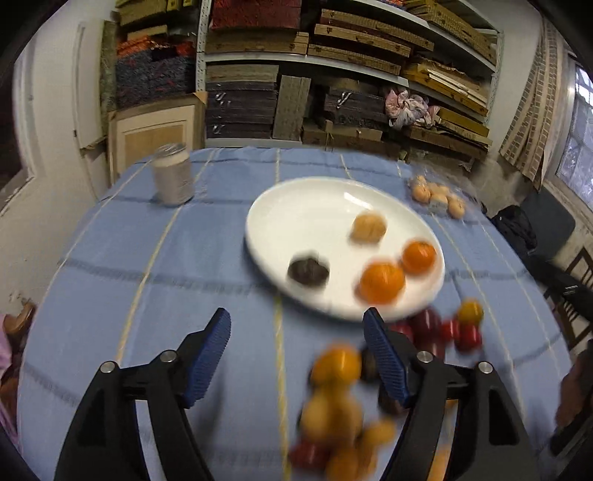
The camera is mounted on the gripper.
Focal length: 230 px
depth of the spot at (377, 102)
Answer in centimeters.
105.4 centimeters

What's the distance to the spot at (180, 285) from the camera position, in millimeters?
224 millimeters

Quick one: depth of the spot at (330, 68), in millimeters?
965 millimeters

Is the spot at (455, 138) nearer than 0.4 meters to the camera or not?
no

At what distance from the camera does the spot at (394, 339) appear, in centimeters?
8.5 centimeters

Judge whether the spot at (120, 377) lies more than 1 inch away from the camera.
yes

